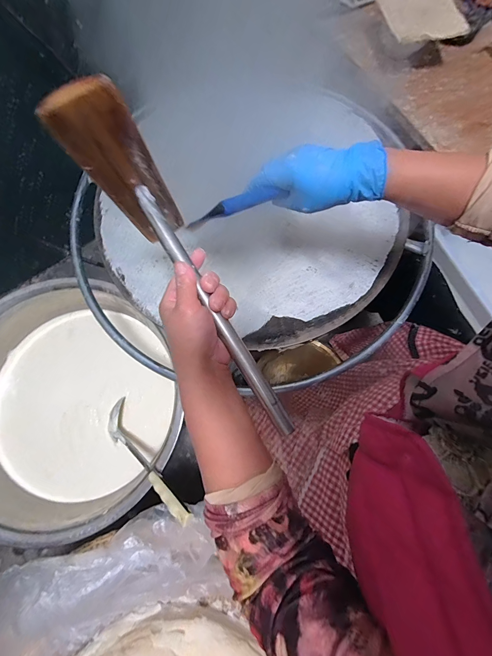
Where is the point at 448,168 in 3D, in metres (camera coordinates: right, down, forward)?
(0.207, -0.162, 0.300)

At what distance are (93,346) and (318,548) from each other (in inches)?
27.64

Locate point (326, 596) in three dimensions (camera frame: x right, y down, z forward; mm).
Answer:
(62, 205, 225)

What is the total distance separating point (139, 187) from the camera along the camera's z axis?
12.05 inches

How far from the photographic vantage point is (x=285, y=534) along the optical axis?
0.871 feet

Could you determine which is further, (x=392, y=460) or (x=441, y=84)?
(x=441, y=84)

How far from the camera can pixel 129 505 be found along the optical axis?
1.920 feet

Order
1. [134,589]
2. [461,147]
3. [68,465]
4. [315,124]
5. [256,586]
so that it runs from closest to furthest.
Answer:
[256,586], [134,589], [461,147], [68,465], [315,124]

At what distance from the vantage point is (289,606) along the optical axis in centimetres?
22.5

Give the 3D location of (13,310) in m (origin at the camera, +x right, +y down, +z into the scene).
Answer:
(-0.553, -0.042, 0.697)

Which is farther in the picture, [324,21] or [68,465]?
[324,21]

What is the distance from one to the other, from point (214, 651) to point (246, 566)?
38.2 centimetres

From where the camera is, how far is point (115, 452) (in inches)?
27.93

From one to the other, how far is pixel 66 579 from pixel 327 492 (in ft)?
1.43

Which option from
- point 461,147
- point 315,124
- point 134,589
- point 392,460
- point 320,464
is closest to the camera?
point 392,460

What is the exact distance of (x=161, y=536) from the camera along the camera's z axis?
1.731 feet

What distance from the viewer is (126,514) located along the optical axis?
0.57 m

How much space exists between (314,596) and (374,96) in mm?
851

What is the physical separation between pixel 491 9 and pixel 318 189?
77.7 centimetres

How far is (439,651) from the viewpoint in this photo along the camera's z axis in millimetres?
135

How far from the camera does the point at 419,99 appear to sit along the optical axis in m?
0.63

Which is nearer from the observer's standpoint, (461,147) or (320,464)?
(320,464)

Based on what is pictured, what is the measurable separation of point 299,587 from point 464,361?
0.728ft
